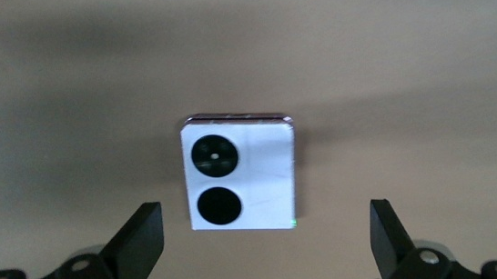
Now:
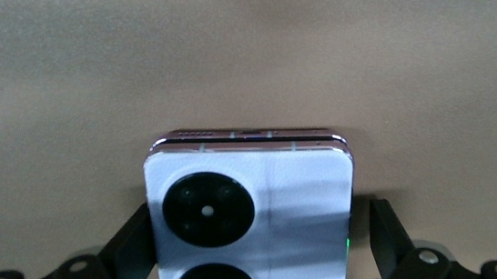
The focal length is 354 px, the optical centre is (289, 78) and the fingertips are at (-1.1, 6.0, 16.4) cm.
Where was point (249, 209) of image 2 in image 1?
[236, 155]
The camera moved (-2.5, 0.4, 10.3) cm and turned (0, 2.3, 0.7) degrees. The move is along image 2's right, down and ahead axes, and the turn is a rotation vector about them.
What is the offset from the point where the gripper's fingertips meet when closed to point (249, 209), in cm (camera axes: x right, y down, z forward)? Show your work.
In image 1: (236, 155)
Lens distortion: small
Corrected for the turn = (236, 155) rotated by (0, -2.3, -0.7) degrees = (222, 156)
Disparity in y = 156 - 209 = -53 px
Pixels from centre = 156 - 78 = 78 px
Depth = (focal length * move down - pixels from centre * move ahead) / disparity = (354 * 0.4 - 78 * 10.3) / (-53) = (141.6 - 803.4) / (-53) = -661.8 / (-53) = 12.5 cm
Right of the camera = (x - centre x) * depth / focal length = (249 - 289) * 12.5 / 354 = -1.4 cm
Down from the camera = (y - centre y) * depth / focal length = (209 - 78) * 12.5 / 354 = 4.6 cm
Offset = (right, down, depth) - fingertips = (-1.4, 4.6, 12.5) - (-1.1, 6.0, 16.4) = (-0.3, -1.4, -3.9) cm
Between the fingers? maybe
